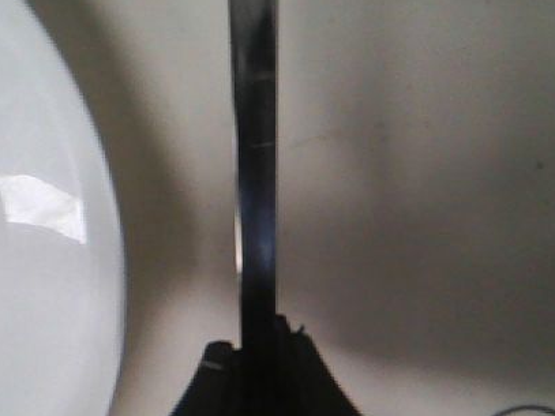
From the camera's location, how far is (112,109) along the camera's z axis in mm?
154

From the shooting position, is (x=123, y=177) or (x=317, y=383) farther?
(x=123, y=177)

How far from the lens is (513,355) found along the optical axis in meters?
0.16

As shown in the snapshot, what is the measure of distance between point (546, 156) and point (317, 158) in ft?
0.16

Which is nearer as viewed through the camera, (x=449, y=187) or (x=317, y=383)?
(x=317, y=383)

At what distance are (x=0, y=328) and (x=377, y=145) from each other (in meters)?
0.10

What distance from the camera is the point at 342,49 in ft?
0.49

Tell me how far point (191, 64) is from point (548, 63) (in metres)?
0.08

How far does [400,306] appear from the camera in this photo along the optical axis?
0.519 feet

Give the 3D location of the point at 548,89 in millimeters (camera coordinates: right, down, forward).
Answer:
(58, -25, 147)

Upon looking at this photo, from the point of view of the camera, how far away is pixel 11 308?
16.2cm

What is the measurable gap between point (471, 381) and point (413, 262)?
0.03 metres

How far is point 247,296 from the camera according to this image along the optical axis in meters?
0.11

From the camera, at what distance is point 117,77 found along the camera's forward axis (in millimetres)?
152

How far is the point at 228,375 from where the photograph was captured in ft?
0.32

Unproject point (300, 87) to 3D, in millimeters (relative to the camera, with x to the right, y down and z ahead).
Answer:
(5, -27, 151)

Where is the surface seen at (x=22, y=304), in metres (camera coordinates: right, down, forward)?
(-0.062, 0.024, 0.162)

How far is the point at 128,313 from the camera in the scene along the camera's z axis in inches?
6.36

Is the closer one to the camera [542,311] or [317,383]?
[317,383]

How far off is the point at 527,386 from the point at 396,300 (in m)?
0.04

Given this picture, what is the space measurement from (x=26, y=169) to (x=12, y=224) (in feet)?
0.05
